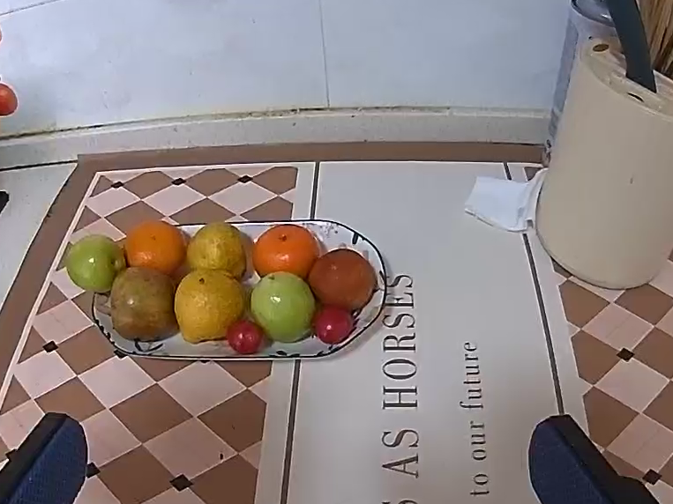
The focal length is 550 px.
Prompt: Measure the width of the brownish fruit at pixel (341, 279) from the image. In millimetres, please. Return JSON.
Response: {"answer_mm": 54}

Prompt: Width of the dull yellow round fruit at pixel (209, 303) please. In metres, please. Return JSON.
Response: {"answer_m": 0.058}

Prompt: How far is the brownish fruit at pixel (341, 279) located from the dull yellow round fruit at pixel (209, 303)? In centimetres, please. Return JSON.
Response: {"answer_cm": 11.1}

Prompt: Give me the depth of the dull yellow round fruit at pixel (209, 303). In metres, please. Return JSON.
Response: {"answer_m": 0.438}

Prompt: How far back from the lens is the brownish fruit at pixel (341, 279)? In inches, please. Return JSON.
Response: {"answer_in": 17.8}

